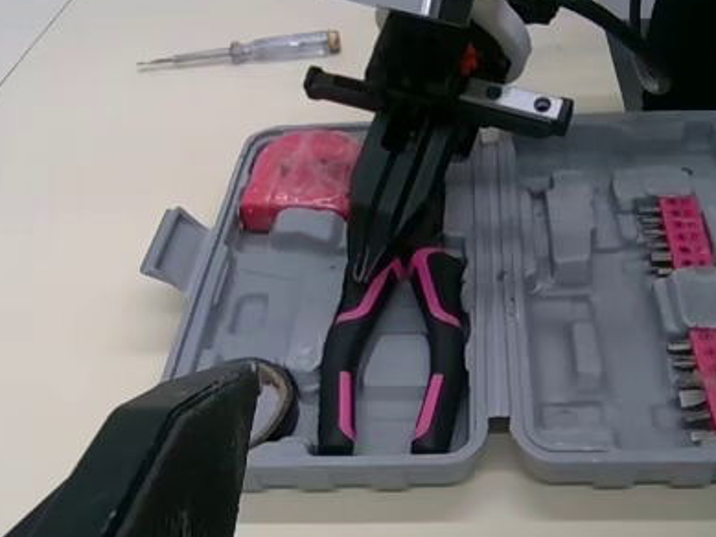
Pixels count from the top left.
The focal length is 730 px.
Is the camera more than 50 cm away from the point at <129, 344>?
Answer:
No.
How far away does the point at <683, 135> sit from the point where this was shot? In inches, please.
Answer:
13.5 in.
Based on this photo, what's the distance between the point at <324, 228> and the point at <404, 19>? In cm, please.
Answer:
9.8 cm.
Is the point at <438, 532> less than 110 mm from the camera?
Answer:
No.
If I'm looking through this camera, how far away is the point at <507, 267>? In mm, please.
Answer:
292 mm.
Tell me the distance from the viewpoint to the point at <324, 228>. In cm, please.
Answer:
32.8 cm.
